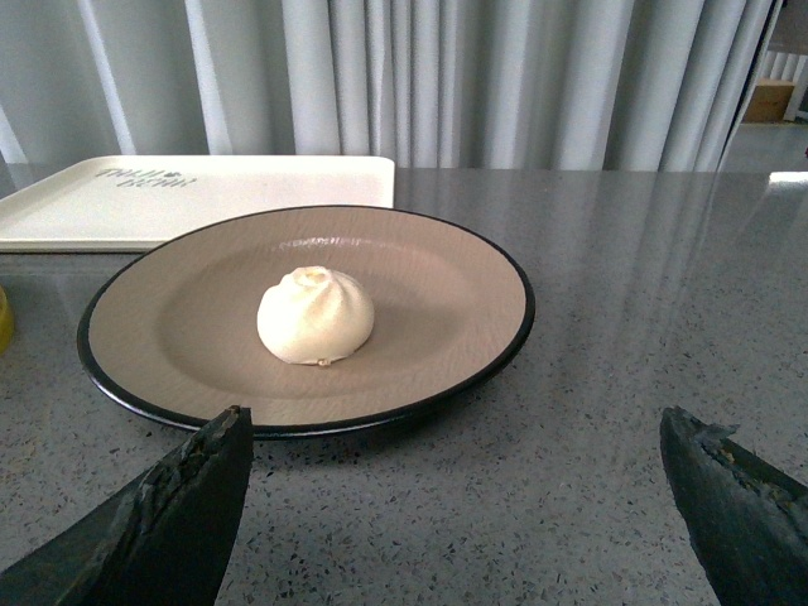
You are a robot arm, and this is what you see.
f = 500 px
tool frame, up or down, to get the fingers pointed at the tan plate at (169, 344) down
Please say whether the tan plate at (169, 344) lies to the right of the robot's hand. no
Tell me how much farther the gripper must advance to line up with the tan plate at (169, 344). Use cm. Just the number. 13.2
